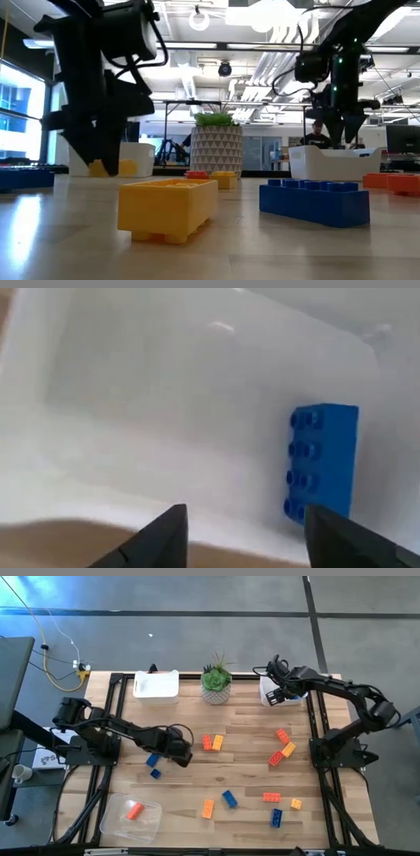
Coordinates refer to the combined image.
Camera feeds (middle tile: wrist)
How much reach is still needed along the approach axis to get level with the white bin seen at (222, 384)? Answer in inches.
Approximately 4.1 in
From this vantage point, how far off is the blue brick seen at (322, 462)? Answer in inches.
Approximately 7.0 in
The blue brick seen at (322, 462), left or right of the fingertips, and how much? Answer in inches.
1.7 in to the right
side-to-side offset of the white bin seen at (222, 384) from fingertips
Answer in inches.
0.3 in to the left
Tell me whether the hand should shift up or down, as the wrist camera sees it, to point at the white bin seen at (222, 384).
Up
